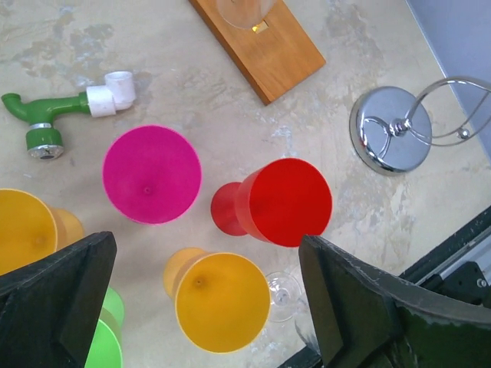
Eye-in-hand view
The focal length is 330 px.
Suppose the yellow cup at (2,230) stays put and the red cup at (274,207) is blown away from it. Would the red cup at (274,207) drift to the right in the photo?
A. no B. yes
B.
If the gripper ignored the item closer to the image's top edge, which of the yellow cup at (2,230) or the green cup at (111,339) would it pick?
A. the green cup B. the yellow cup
A.
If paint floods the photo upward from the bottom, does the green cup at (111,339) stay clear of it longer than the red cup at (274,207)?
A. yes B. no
B.
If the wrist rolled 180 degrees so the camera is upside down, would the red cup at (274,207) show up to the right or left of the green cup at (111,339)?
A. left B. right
A.
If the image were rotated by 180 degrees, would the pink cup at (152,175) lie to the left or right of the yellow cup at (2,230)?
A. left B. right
A.
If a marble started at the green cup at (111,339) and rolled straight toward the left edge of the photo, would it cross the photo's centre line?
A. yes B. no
B.
